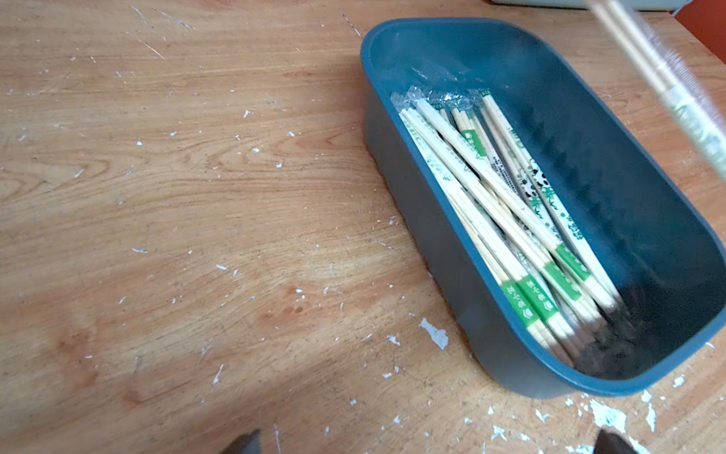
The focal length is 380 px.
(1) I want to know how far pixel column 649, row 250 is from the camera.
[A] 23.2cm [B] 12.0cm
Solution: [A] 23.2cm
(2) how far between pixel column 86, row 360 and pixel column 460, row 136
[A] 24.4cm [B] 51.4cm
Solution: [A] 24.4cm
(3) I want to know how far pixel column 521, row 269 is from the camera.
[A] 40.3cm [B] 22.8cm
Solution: [B] 22.8cm
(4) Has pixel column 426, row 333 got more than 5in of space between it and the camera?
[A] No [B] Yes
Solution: [B] Yes
